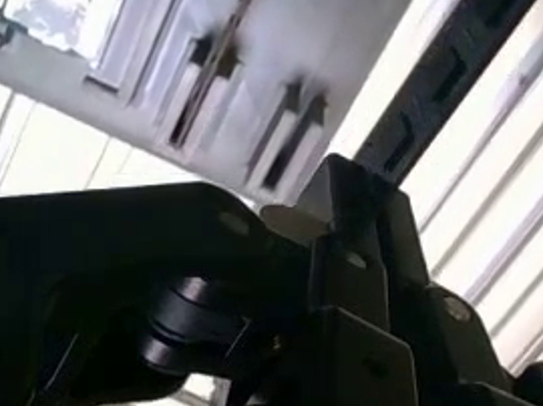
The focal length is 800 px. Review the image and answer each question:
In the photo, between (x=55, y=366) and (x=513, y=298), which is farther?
(x=513, y=298)

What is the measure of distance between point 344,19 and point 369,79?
2.5 cm

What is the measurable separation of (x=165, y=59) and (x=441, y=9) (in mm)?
98

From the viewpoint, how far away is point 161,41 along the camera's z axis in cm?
28.0

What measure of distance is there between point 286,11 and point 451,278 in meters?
0.131

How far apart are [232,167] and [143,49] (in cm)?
5.4

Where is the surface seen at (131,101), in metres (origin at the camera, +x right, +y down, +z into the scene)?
(-0.050, -0.036, 0.291)

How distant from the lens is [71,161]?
1.034 feet

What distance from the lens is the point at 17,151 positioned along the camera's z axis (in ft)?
1.034

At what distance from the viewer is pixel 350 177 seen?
14.7 centimetres

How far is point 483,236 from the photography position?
31.9 cm

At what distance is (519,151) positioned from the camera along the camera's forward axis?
11.87 inches

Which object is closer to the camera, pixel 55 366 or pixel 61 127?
pixel 55 366

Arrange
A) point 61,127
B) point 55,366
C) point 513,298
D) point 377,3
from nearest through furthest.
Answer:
point 55,366, point 377,3, point 61,127, point 513,298

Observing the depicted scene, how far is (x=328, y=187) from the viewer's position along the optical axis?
14.2cm

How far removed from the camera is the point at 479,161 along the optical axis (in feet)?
1.000

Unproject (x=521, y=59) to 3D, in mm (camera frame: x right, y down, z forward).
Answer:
(91, -52, 286)

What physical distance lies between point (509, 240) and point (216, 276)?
240 millimetres

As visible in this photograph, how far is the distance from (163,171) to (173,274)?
0.720 feet

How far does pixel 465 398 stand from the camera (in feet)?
0.314

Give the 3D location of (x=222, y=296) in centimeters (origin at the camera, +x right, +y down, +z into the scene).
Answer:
(-0.6, 1.2, 10.4)

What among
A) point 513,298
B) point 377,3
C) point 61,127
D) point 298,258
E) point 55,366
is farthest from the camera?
point 513,298

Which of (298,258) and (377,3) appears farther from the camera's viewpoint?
(377,3)
